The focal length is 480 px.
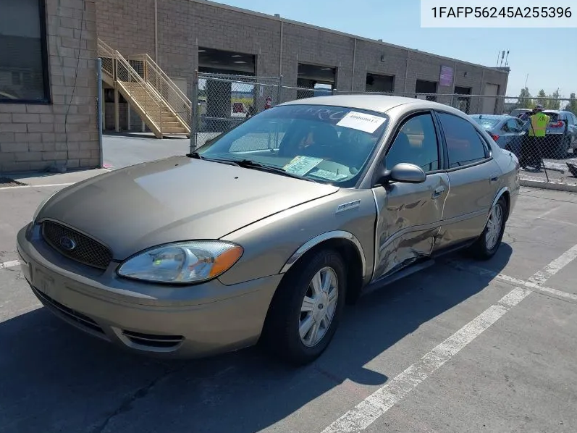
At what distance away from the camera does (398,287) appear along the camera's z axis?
4556 millimetres

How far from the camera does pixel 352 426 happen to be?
101 inches

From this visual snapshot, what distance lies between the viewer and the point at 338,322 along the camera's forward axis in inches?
131

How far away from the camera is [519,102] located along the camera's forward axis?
14477mm

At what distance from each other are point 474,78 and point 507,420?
42812 millimetres

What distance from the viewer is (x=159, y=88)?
19.6 metres

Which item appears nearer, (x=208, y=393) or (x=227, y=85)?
(x=208, y=393)

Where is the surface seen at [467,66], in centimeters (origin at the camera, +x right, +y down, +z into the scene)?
(1457, -1218, 3947)

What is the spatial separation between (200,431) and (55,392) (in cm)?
89

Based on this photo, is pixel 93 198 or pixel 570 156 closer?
pixel 93 198

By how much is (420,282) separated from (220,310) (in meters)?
2.81

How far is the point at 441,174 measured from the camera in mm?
4183

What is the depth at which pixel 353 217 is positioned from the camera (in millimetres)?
3180

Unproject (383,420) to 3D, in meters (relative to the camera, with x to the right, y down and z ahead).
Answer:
(0.52, 1.12, 2.64)

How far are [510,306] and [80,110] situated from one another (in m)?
8.07

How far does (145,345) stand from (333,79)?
2969cm

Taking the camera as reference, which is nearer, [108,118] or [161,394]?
[161,394]

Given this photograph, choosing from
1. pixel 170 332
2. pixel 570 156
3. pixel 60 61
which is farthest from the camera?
pixel 570 156

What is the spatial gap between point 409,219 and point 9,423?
2.91m

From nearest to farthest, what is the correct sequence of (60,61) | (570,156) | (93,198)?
1. (93,198)
2. (60,61)
3. (570,156)

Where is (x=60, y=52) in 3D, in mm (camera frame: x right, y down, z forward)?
(-4073, -2929, 8585)

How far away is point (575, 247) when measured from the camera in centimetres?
632

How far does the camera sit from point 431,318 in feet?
13.0
